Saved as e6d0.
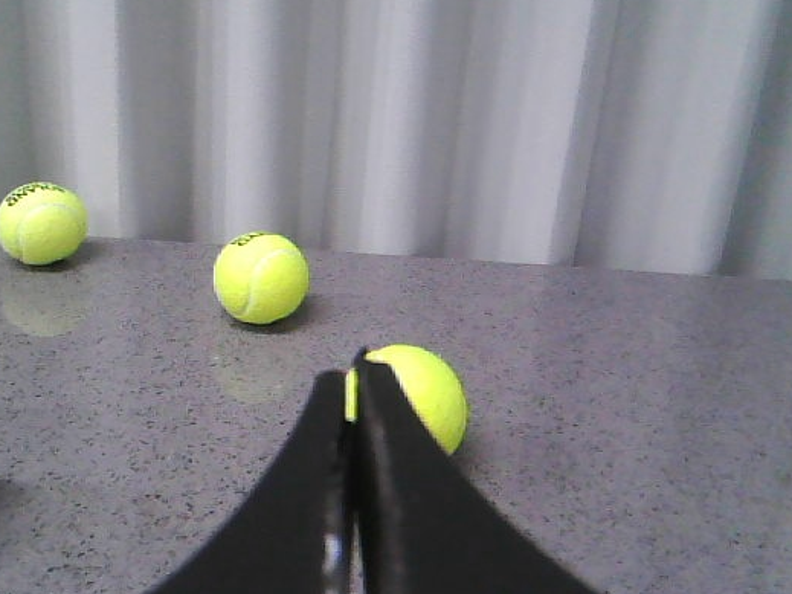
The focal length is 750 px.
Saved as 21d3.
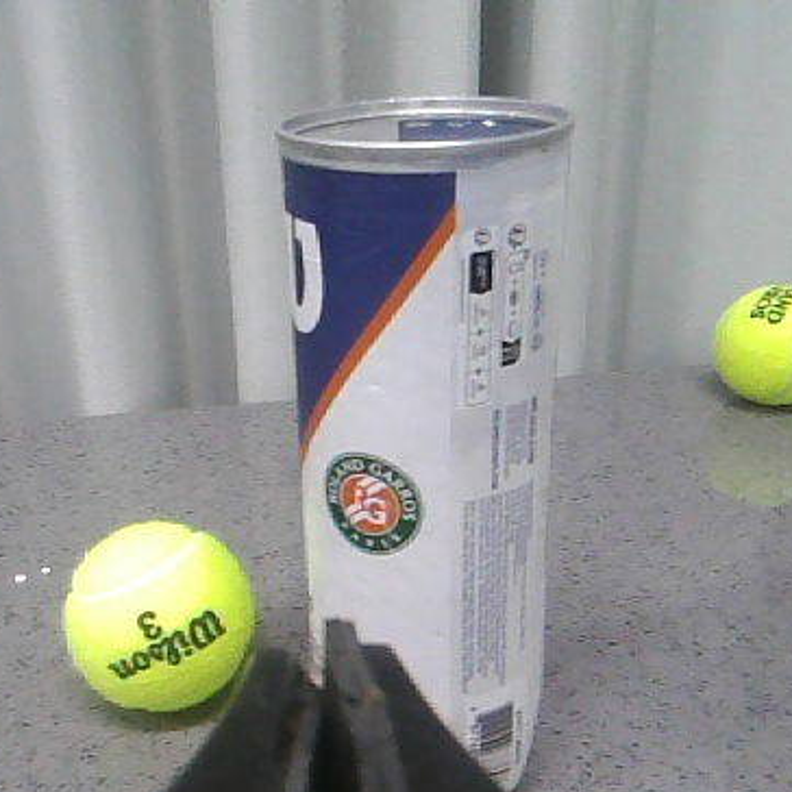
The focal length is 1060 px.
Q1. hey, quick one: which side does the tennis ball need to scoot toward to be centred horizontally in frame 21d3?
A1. Right

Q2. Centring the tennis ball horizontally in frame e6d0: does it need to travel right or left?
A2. Right

